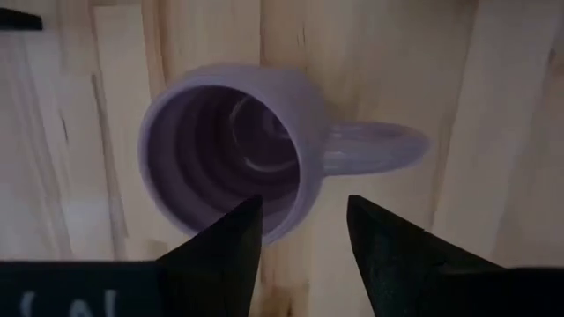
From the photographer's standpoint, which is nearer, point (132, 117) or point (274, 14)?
point (274, 14)

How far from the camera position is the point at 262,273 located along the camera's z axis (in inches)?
10.52

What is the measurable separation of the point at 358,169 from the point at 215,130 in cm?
9.9

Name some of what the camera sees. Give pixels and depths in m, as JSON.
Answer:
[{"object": "table", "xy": [379, 229], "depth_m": 0.079}]

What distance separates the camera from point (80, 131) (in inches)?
10.08

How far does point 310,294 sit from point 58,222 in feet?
0.87

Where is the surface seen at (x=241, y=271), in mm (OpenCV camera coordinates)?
(-11, 28, 72)

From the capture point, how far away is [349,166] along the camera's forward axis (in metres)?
0.14

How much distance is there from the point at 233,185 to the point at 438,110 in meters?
0.15

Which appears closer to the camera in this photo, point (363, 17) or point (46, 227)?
point (363, 17)

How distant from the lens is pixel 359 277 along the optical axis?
0.826ft

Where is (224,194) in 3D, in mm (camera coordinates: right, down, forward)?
(-36, 20, 174)

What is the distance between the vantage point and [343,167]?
0.14 metres

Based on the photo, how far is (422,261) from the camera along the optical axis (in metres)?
0.06

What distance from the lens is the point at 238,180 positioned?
19.1cm

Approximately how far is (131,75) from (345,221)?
21.4 centimetres

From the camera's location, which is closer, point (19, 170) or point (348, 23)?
point (348, 23)

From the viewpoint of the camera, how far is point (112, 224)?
0.28 meters
